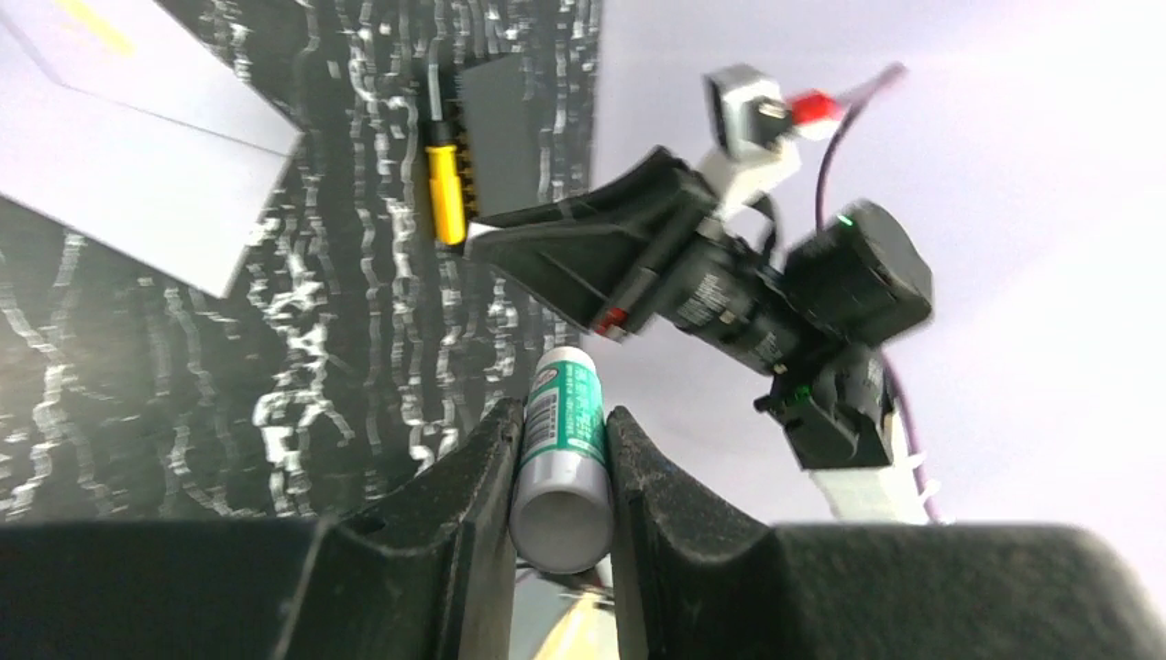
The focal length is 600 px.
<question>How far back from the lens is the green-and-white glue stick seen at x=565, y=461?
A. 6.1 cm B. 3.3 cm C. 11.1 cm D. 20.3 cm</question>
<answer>C.</answer>
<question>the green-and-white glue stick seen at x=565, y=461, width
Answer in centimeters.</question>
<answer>1.7 cm</answer>
